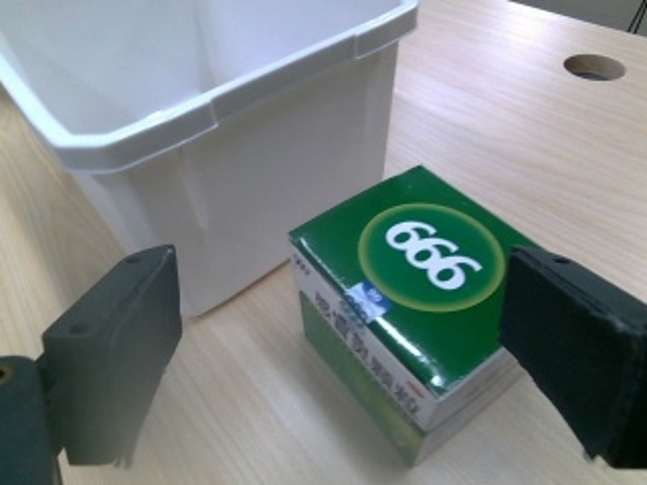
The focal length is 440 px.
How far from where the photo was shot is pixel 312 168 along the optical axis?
0.230 m

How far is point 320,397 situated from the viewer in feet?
0.704

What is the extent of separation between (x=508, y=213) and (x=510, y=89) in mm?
157

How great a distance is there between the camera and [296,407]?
21.1cm

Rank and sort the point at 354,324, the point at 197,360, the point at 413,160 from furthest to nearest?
the point at 413,160, the point at 197,360, the point at 354,324

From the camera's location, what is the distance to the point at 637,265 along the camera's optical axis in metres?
0.259

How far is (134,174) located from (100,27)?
23.5 cm

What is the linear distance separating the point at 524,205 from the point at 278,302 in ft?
0.573

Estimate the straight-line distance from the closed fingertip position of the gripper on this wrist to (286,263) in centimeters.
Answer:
16.0

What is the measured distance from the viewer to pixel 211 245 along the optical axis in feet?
0.694

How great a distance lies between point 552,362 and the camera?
8.5cm

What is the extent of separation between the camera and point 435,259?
17.1cm

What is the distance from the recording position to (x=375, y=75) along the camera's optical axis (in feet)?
0.725

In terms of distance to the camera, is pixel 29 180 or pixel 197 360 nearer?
pixel 197 360

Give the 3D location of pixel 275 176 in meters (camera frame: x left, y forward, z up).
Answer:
(0.023, 0.214, 0.032)

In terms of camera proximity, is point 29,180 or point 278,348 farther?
point 29,180

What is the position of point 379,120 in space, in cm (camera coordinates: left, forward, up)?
(-3.1, 24.6, 6.8)

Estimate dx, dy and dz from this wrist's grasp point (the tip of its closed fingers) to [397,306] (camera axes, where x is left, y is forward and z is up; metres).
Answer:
(-0.023, 0.046, -0.016)

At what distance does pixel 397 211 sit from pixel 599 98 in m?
0.292

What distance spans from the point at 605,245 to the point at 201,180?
0.238 m

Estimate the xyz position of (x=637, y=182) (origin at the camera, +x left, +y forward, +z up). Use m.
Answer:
(-0.211, 0.305, 0.040)

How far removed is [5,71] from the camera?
17.4 centimetres

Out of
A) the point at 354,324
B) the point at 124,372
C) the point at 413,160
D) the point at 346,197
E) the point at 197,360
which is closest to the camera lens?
the point at 124,372

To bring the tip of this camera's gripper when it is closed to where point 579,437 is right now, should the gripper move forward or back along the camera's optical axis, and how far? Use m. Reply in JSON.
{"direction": "back", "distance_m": 0.034}

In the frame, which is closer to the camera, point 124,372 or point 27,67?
point 124,372

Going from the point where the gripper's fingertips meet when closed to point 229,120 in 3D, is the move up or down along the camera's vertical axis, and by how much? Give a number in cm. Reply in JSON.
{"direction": "up", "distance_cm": 5.5}

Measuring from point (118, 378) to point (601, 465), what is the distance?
0.691ft
